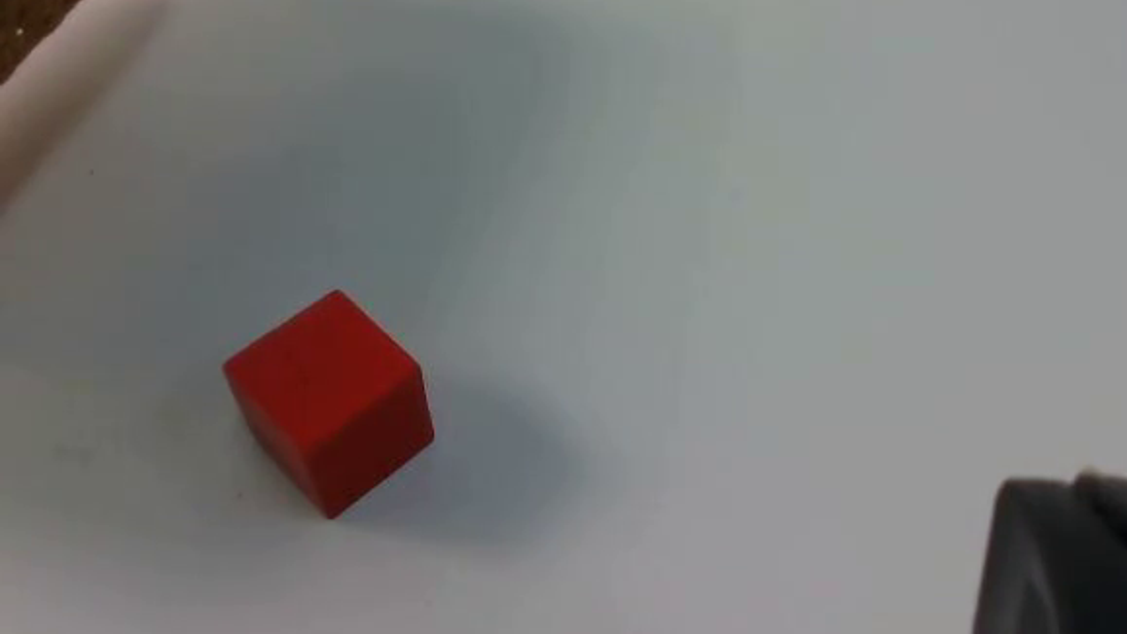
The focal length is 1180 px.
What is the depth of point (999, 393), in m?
0.48
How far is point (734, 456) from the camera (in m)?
0.46
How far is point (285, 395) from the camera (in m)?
0.41
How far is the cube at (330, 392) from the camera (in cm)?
44.2
